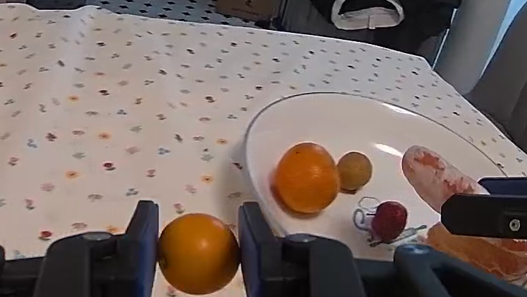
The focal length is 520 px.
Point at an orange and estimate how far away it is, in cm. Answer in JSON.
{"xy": [197, 253], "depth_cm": 12.6}
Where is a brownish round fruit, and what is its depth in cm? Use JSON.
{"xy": [355, 171], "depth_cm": 33.3}
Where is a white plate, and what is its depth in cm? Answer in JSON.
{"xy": [344, 124], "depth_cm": 37.9}
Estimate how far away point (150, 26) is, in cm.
52.6
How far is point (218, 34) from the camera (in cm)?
54.3
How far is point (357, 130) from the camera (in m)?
0.381
